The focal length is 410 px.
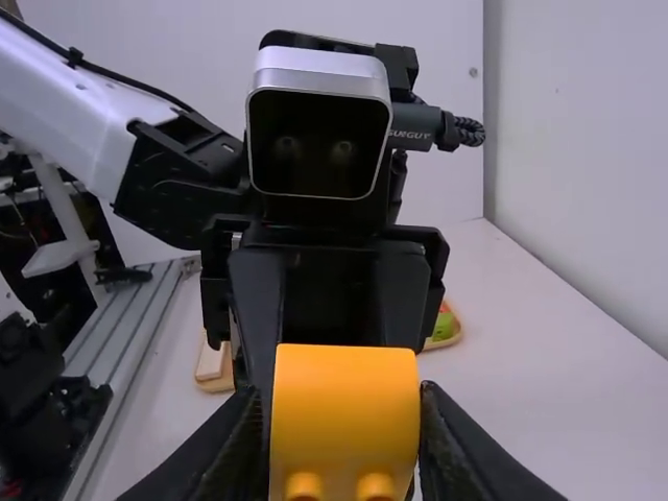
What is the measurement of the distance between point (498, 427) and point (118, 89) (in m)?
0.456

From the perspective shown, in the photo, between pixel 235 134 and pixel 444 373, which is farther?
pixel 235 134

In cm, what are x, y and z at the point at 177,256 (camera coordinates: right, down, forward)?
(-35.6, 0.2, 92.4)

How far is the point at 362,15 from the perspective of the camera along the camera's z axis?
2.386ft

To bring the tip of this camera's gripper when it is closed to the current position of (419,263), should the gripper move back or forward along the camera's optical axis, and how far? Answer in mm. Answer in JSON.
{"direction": "forward", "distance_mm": 59}

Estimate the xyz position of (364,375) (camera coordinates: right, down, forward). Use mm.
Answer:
(6, 26, 89)

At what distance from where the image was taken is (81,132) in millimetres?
216

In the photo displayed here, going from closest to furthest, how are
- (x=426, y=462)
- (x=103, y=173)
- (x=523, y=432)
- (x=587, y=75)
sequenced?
(x=426, y=462), (x=103, y=173), (x=523, y=432), (x=587, y=75)

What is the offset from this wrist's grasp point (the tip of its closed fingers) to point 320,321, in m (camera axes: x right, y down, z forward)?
(-0.007, -0.007, 0.078)

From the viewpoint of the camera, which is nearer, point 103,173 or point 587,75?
point 103,173

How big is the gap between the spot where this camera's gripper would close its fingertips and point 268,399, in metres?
0.025

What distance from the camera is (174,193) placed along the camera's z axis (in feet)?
0.719

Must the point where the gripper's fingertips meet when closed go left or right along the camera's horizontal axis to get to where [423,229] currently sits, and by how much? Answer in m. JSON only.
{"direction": "right", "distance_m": 0.037}

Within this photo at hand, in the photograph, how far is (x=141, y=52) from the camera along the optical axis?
2.350 feet

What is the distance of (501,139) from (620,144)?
30.9 cm

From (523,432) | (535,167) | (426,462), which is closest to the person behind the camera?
(426,462)

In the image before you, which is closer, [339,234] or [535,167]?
[339,234]

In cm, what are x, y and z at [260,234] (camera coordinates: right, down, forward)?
(-2.9, -0.8, 15.9)

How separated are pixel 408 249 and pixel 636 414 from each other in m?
0.424

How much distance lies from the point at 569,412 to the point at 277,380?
462 mm

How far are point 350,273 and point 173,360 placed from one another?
54.5 cm

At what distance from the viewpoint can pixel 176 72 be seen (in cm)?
73.7

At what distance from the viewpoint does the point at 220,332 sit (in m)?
0.180

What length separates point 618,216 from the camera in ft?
1.806

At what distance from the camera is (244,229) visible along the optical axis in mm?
170

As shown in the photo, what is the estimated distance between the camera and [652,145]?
0.480 meters

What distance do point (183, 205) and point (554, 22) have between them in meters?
0.653
